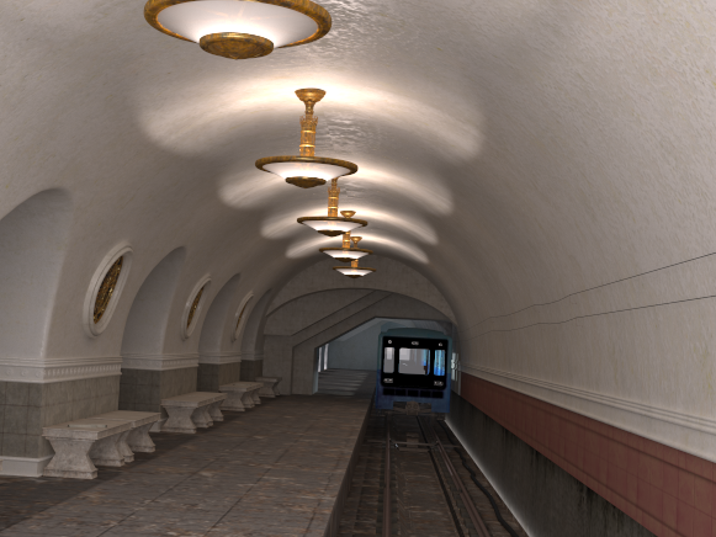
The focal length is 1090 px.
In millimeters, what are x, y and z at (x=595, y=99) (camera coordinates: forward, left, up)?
(6898, -1463, 1048)

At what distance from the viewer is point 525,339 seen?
15808 mm

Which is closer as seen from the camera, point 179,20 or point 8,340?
point 179,20

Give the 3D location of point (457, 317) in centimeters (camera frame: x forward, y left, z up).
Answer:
(2858, -256, -126)

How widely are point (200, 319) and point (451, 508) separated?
5685 mm

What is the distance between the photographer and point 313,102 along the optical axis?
1067 centimetres

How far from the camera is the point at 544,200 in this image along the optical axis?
33.6 ft

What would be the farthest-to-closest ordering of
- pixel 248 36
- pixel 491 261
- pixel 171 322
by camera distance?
1. pixel 171 322
2. pixel 491 261
3. pixel 248 36

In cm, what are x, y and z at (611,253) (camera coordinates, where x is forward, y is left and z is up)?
(885, -200, 12)

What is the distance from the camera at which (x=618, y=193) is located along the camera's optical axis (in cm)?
785

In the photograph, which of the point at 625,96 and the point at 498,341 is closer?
the point at 625,96

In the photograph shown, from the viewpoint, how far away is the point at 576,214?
9429 millimetres

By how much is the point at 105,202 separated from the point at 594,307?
5036mm

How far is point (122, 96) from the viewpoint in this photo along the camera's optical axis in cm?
914

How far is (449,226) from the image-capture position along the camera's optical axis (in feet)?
56.4

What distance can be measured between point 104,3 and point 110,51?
2.92 ft

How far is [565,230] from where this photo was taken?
402 inches

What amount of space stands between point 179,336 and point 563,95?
12211 millimetres

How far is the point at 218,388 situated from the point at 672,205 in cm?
1740

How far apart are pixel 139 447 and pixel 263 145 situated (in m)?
4.32

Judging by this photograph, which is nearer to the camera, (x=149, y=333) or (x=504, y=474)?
(x=149, y=333)

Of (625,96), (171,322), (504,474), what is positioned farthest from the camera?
(504,474)

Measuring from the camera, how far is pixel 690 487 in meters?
7.32
